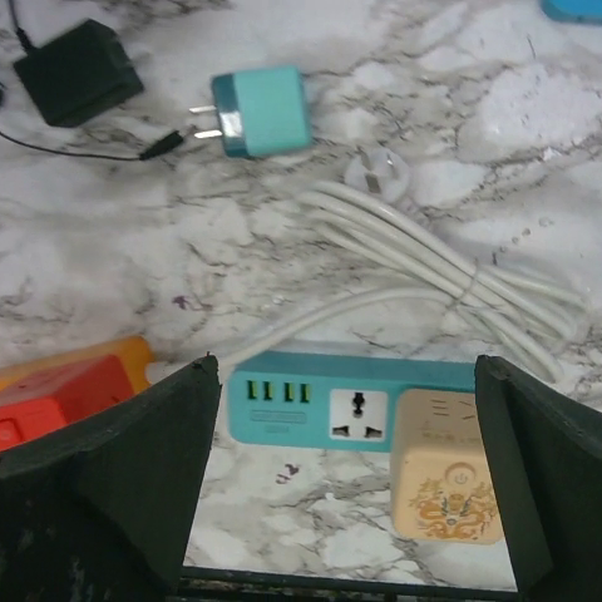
The lateral correction needed for the plug at (x=260, y=112) is to the left.
The lateral correction needed for the red cube socket at (x=54, y=398) is to the left.
Along the tool axis, the plug at (x=260, y=112) sits beyond the tool tip by 154 millimetres.
